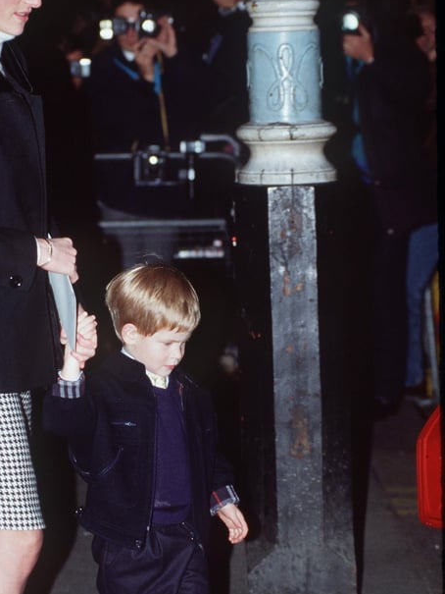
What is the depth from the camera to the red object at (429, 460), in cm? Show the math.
Edges: (436, 406), (438, 529)
Physical size parallel to the image plane ≈ 31.2 cm
Apparent size = √((438 - 436)² + (529 - 406)²) = 123 px
Focal length ≈ 1400 px
Depth = focal length × physical size / apparent size = 1400 × 31.2 / 123 = 355.1 cm
